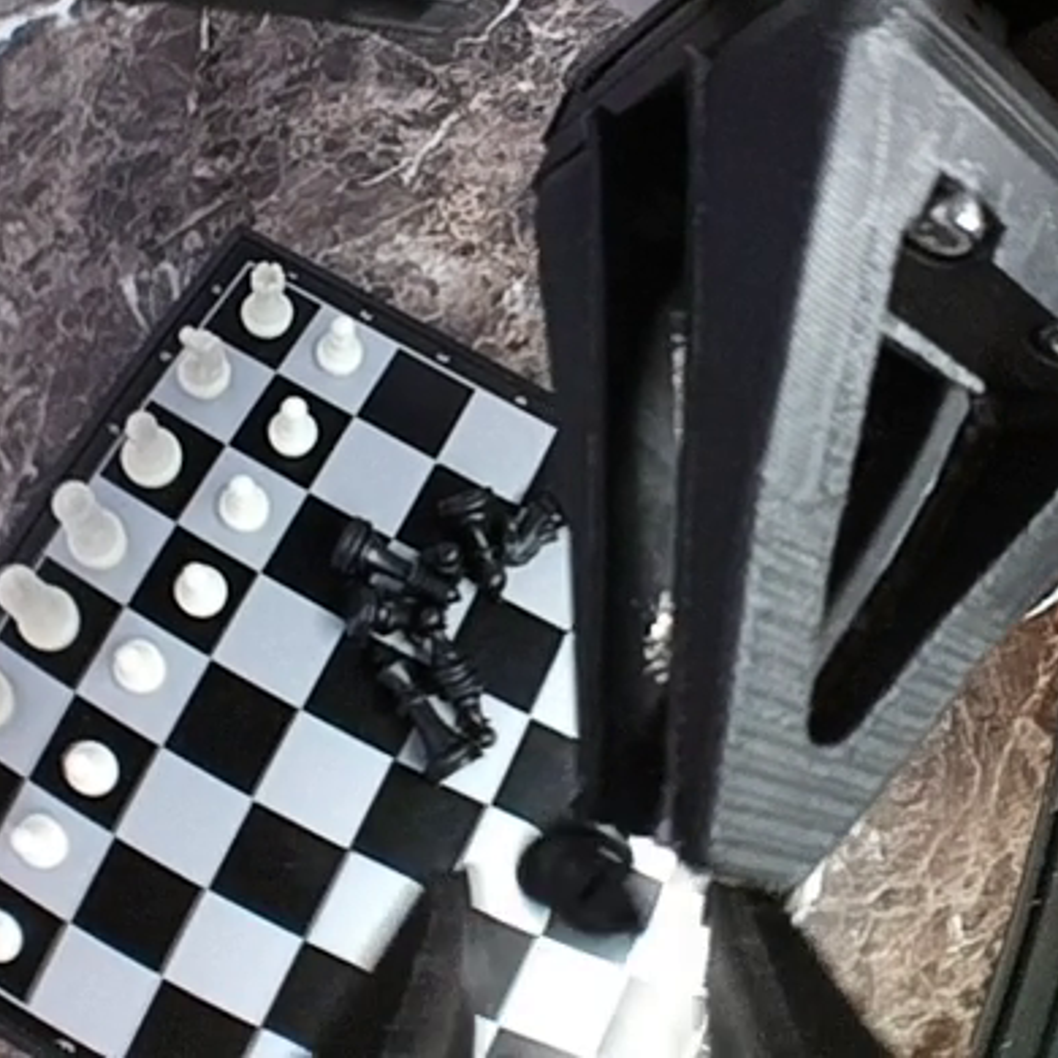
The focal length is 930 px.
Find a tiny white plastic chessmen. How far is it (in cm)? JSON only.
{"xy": [150, 454], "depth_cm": 26.9}
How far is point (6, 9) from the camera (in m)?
0.36
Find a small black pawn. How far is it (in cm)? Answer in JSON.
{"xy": [362, 549], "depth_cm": 27.5}
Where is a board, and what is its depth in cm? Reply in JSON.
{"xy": [229, 893], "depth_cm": 23.5}
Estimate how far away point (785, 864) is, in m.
0.08
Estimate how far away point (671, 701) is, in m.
0.08
